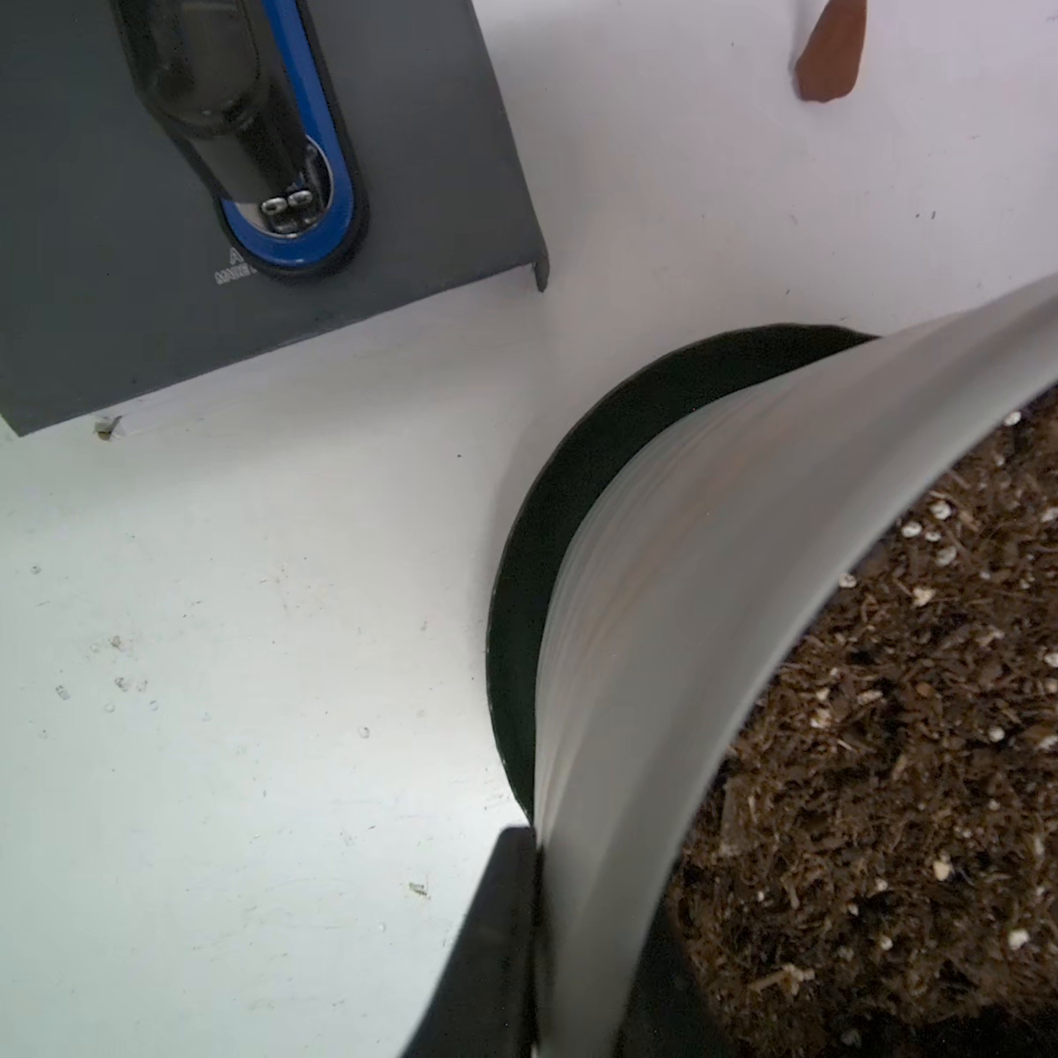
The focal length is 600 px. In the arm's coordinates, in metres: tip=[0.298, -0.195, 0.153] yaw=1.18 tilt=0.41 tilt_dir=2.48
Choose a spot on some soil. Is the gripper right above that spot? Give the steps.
Soil: pixel (1053, 741)
Spot straight below the gripper: (531, 632)
Error right in the image ≈ 0.143 m
Error up in the image ≈ -0.014 m
Image right, in the arm's axes = (cos(yaw), sin(yaw)) = (cos(1.18), sin(1.18)) = (0.381, 0.925)
Image up, in the arm's axes = (-sin(yaw), cos(yaw)) = (-0.925, 0.381)
Move = error right × image right + error up × image up = 0.143 × (0.381, 0.925) + (-0.014) × (-0.925, 0.381) = (0.067, 0.127) m
New position = tip + move = (0.298, -0.195) + (0.067, 0.127) = (0.365, -0.068) m
Distance to move = √(0.067² + 0.127²) = 0.144 m
Lined up (within 0.02 m)? 0.144 ≥ 0.02, so no
